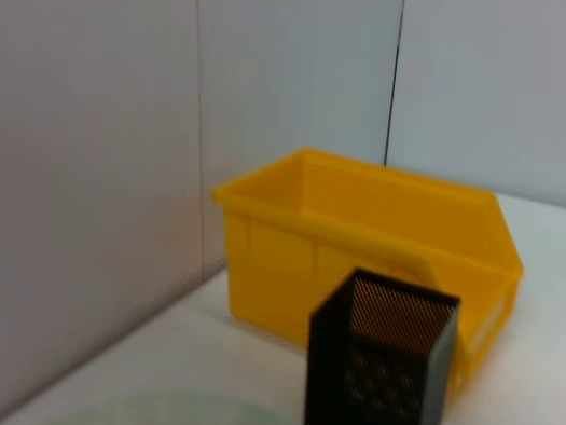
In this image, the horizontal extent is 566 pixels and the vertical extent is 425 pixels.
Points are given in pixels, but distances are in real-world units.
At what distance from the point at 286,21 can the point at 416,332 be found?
35.1 cm

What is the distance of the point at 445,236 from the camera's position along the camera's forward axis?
0.55m

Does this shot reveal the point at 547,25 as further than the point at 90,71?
Yes

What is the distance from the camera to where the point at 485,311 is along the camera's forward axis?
0.47 meters

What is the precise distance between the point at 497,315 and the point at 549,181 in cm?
37.6

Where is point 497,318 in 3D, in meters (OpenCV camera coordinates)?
(0.167, 0.083, 0.514)

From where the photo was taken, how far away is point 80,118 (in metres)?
0.46

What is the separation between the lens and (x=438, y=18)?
0.82 meters

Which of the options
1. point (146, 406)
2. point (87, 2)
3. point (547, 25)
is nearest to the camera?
point (146, 406)

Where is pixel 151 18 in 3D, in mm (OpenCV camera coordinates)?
(-97, -143, 490)

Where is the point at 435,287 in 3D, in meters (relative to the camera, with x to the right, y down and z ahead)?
(0.099, 0.049, 0.429)

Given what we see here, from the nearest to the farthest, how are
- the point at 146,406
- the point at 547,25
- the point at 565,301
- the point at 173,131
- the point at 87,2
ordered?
1. the point at 146,406
2. the point at 87,2
3. the point at 173,131
4. the point at 565,301
5. the point at 547,25

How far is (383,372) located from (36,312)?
255 mm

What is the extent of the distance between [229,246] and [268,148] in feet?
0.56

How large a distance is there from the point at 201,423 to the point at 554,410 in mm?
258

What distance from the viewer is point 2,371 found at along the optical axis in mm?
456

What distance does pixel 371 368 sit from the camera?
1.185 ft

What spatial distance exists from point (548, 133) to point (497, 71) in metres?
0.10

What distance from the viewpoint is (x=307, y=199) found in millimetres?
613

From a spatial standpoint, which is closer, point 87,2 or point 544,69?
point 87,2

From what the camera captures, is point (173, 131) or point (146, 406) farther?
point (173, 131)

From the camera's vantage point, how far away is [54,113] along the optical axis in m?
0.44

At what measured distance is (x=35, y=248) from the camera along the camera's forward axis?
45.3 cm
